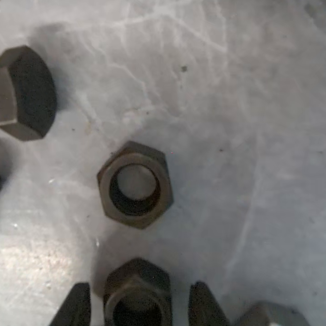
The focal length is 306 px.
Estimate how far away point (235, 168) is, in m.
0.096
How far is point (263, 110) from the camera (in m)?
0.094
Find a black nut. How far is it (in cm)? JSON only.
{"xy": [138, 308], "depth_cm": 9.7}
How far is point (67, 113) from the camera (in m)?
0.097
